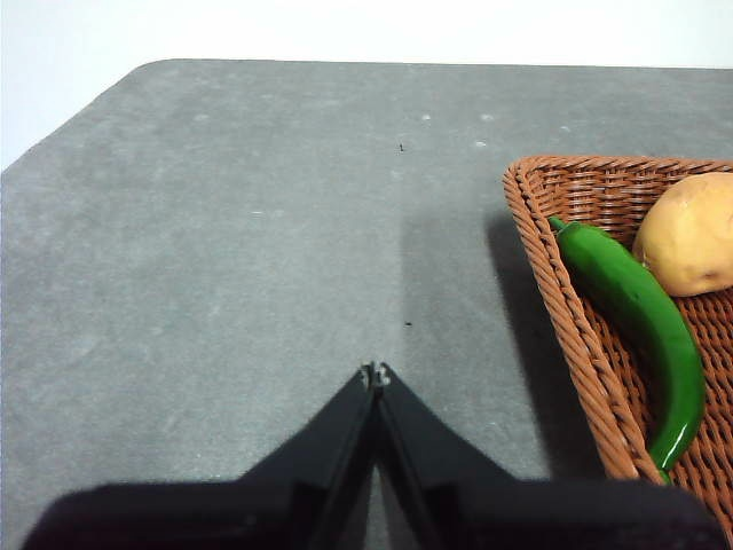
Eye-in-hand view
Along the viewing direction, how far away is the point at <18, 31>?
1. 3.33 meters 2. 1.14 meters 3. 0.66 meters 4. 1.94 meters

3

Along the viewing direction, how far away is the point at <517, 361>?
1. 0.28 meters 2. 0.83 meters 3. 0.48 meters

1

Along the viewing direction, how far away is the point at <218, 115>?
1. 0.55 meters 2. 0.16 meters 3. 0.09 meters 4. 0.30 meters

1

Along the viewing direction, how far away is the point at <245, 41>?
1. 2.51 meters 2. 0.69 meters 3. 1.63 meters 4. 1.06 meters

2

